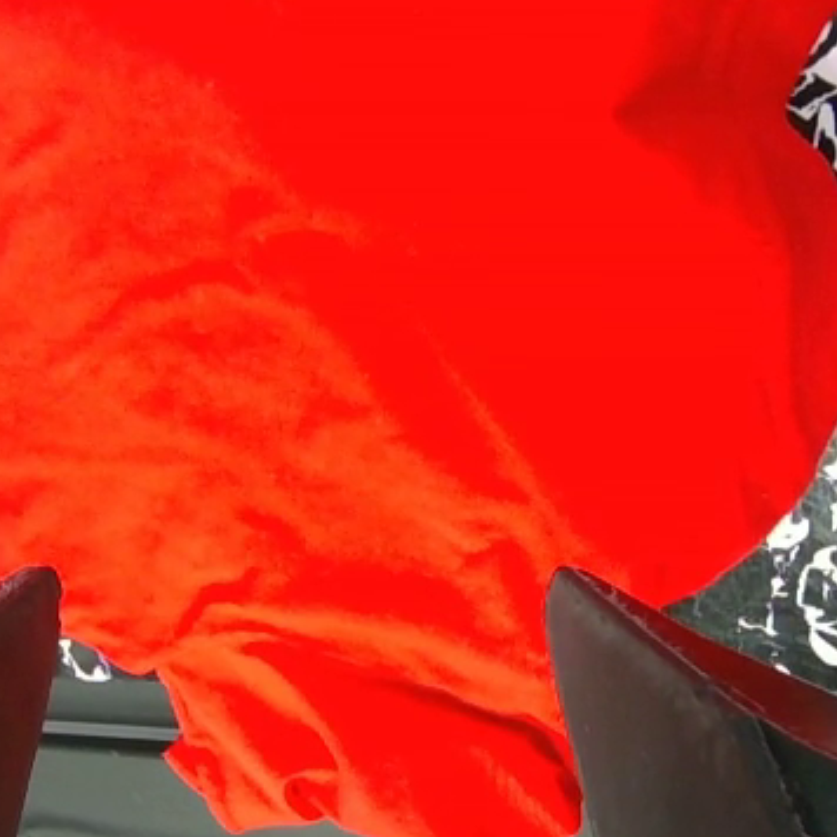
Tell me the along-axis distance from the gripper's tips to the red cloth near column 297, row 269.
14.7 centimeters
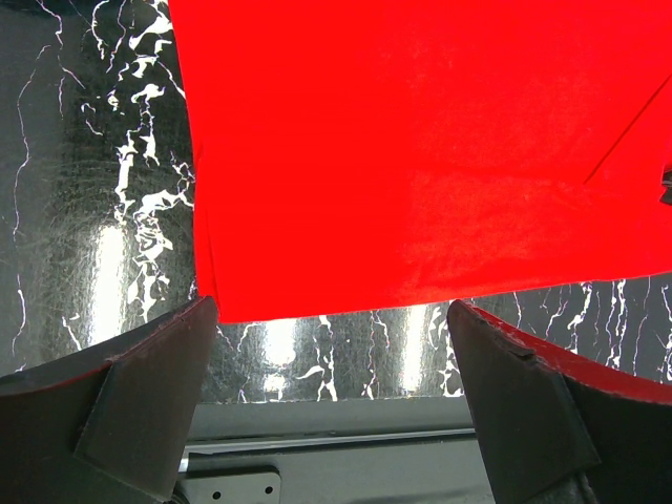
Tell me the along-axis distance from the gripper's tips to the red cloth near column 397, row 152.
21.4 centimeters
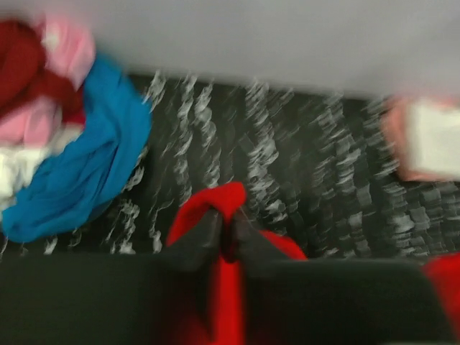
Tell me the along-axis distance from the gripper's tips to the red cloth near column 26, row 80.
23.0 centimeters
